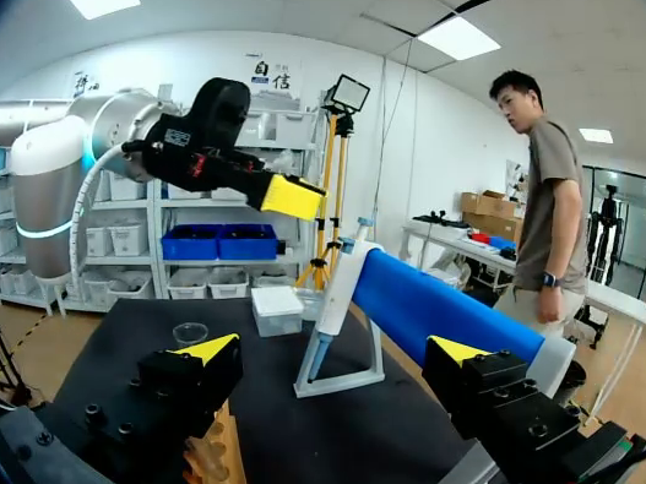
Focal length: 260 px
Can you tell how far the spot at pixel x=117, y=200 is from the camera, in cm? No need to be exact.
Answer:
145 cm
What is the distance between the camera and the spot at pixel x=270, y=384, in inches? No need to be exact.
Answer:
16 in
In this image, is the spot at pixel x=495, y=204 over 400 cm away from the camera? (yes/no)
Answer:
no
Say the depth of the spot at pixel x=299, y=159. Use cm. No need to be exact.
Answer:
215 cm
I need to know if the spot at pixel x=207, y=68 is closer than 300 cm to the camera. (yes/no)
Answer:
yes
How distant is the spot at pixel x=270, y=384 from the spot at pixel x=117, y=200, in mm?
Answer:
1866 mm
